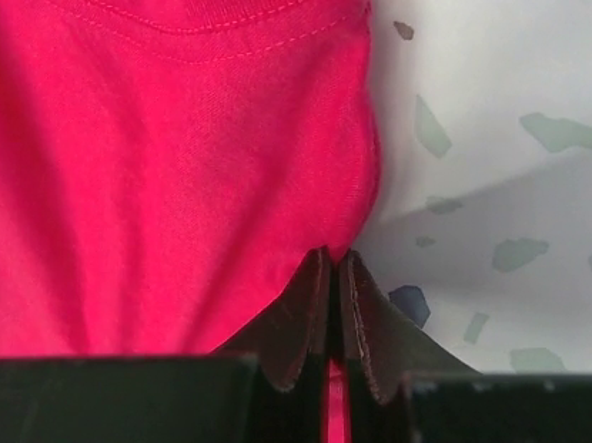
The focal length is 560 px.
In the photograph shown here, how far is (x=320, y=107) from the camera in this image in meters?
0.132

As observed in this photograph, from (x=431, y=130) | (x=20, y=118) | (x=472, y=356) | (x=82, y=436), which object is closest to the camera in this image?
(x=82, y=436)

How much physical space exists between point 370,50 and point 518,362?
0.087 metres

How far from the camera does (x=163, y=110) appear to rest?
0.148m

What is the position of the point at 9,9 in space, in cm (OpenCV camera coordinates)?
(-7.9, -5.9, 15.7)

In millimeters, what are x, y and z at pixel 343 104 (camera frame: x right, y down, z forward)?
(11, -27, 129)

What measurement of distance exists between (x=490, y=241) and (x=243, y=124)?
0.066m

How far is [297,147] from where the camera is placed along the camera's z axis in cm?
13.9

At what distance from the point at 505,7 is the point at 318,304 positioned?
0.231ft

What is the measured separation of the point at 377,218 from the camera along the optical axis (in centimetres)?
14.3

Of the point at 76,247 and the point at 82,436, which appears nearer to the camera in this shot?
the point at 82,436

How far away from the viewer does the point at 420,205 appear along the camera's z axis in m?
0.136

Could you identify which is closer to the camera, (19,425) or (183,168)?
(19,425)

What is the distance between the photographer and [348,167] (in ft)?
0.441

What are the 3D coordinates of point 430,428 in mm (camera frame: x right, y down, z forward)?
(8, 12, 32)

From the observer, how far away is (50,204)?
0.178 meters

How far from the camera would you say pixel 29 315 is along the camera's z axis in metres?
0.196

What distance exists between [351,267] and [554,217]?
4.7 centimetres

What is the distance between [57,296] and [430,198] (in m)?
0.124

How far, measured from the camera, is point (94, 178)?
0.556 ft

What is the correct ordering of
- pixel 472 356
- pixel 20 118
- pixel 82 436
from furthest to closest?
pixel 20 118, pixel 472 356, pixel 82 436

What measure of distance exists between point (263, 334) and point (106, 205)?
0.323 feet

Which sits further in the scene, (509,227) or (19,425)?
(509,227)
